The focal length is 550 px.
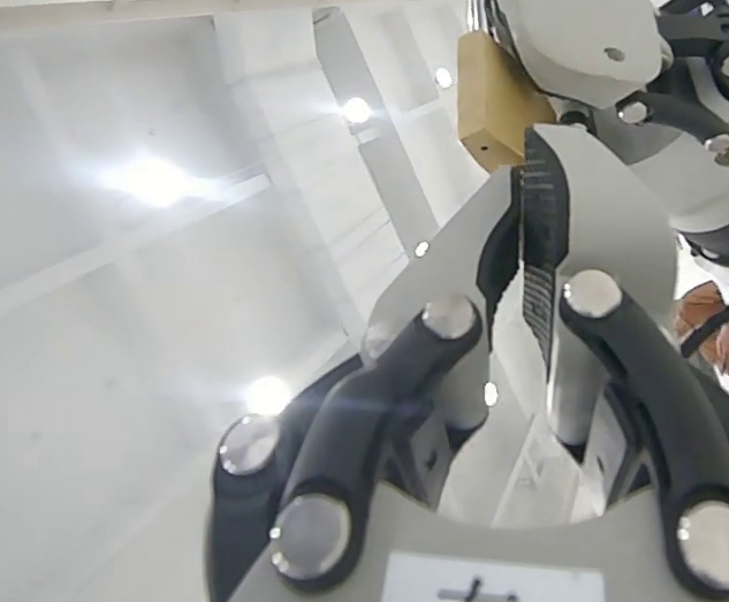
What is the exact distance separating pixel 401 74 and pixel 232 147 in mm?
2254

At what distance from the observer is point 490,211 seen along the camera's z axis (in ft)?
0.321

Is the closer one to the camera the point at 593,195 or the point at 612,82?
the point at 593,195

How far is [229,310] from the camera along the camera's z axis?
4085 millimetres

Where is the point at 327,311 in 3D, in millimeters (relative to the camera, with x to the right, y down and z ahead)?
(-243, 68, 4710)

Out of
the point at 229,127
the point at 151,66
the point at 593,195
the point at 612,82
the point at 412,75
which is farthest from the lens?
the point at 412,75

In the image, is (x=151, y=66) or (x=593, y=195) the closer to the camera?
(x=593, y=195)

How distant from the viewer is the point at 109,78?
346.6cm

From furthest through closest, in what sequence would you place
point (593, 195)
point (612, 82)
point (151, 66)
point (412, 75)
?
point (412, 75) > point (151, 66) > point (612, 82) > point (593, 195)

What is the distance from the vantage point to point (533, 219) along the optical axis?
0.094 m

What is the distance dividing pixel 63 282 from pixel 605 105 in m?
3.518

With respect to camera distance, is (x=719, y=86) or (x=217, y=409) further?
(x=217, y=409)

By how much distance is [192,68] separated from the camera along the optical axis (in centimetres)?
389.9

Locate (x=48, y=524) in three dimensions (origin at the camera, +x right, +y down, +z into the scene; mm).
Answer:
(-1439, 1017, 3168)

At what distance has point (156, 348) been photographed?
3.676 meters

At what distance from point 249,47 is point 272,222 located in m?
1.317

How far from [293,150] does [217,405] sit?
185.7 centimetres

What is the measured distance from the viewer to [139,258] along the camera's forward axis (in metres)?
3.630

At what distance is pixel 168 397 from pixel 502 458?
3544mm

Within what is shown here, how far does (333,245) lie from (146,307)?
1475 mm

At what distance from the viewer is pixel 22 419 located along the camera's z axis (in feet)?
10.193

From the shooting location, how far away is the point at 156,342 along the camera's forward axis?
3.676m

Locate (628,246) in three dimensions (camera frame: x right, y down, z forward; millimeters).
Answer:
(43, -8, 84)
